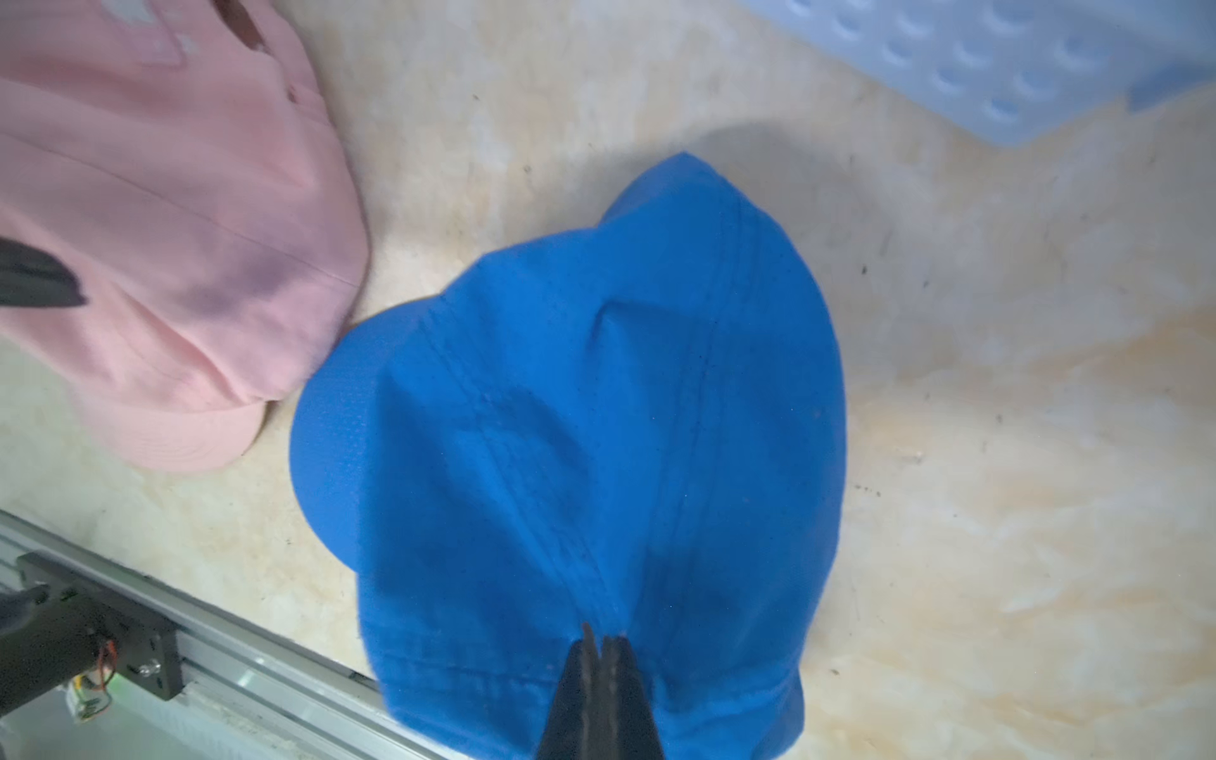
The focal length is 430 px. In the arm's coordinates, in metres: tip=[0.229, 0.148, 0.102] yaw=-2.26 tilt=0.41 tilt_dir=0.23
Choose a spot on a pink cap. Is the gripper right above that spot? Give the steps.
Pink cap: at (175, 178)
Going straight down, the gripper lands at: (606, 638)
Gap right in the image ≈ -0.168 m
Gap up in the image ≈ 0.111 m
Image right, in the arm's axes = (cos(yaw), sin(yaw)) = (cos(-2.26), sin(-2.26)) = (-0.636, -0.772)
Image up, in the arm's axes = (-sin(yaw), cos(yaw)) = (0.772, -0.636)
Move = gap right · image right + gap up · image up = -0.168 · (-0.636, -0.772) + 0.111 · (0.772, -0.636) = (0.193, 0.059) m
Goal = tip + move = (0.229, 0.148) + (0.193, 0.059) = (0.422, 0.207) m
Distance to move = √(0.193² + 0.059²) = 0.202 m
Lined up (within 0.02 m)? 0.202 ≥ 0.02, so no
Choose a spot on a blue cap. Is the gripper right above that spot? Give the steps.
Blue cap: at (567, 439)
Going straight down, the gripper lands at: (606, 638)
Gap right in the image ≈ -0.015 m
Gap up in the image ≈ 0.039 m
Image right, in the arm's axes = (cos(yaw), sin(yaw)) = (cos(-2.26), sin(-2.26)) = (-0.636, -0.772)
Image up, in the arm's axes = (-sin(yaw), cos(yaw)) = (0.772, -0.636)
Move = gap right · image right + gap up · image up = -0.015 · (-0.636, -0.772) + 0.039 · (0.772, -0.636) = (0.040, -0.013) m
Goal = tip + move = (0.229, 0.148) + (0.040, -0.013) = (0.269, 0.135) m
Distance to move = √(0.040² + (-0.013)²) = 0.042 m
Lined up (within 0.02 m)? 0.042 ≥ 0.02, so no
